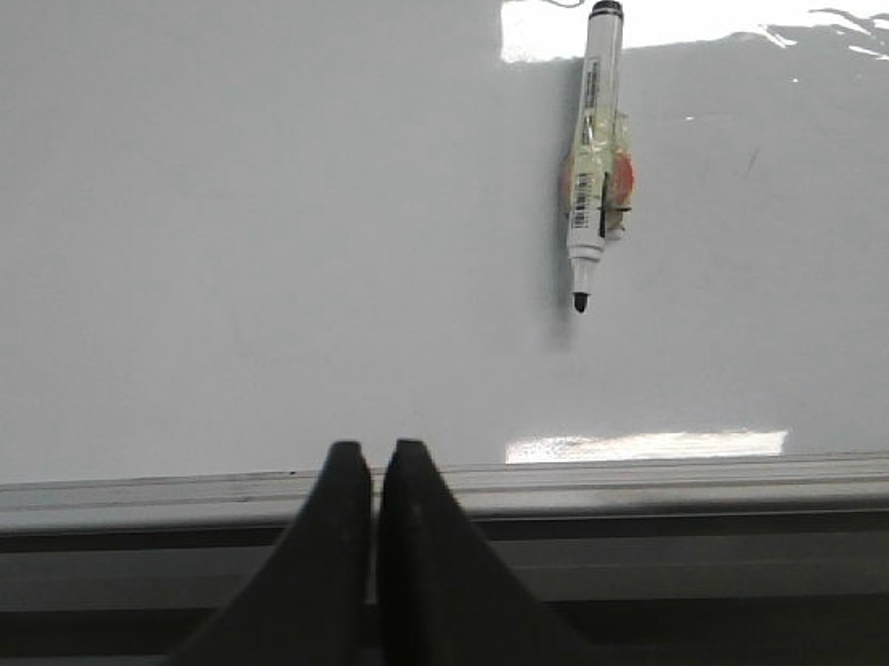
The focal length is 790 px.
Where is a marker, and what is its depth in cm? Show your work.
Position in the image: (597, 97)
Endpoints: (583, 310), (602, 0)
Size in the image = √((602 − 583)² + (310 − 0)²) = 311 px
Actual size ≈ 13.8 cm
Distance = focal length × actual size / size in the image = 790 × 13.8 / 311 = 35.1 cm
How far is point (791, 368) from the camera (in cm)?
32.0
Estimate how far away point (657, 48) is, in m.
0.365
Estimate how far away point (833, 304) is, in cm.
32.5
